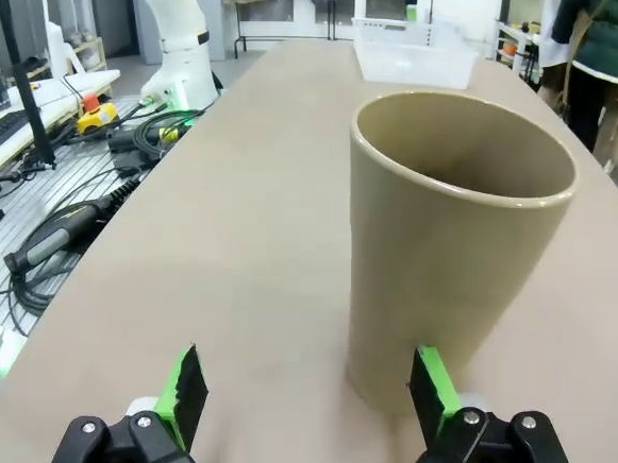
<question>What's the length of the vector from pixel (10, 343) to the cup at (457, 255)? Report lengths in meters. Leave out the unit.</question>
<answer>0.515</answer>
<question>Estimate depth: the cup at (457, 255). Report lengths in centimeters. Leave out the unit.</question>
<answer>11.6</answer>
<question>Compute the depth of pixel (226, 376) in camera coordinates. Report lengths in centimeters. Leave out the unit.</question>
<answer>22.5</answer>
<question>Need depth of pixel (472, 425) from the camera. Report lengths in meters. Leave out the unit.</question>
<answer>0.086</answer>
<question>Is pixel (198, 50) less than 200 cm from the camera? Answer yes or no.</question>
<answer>Yes.</answer>
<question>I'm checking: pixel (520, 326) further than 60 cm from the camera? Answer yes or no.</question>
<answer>No.</answer>
